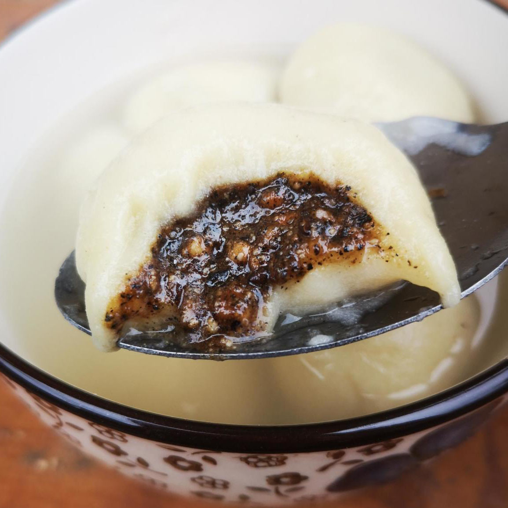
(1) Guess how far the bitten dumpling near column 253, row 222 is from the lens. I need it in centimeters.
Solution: 9.0 centimeters
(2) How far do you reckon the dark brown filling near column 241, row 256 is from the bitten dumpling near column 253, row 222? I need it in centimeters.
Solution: 0.5 centimeters
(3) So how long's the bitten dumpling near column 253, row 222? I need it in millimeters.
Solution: 42 millimeters
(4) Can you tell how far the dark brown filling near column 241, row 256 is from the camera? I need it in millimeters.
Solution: 88 millimeters
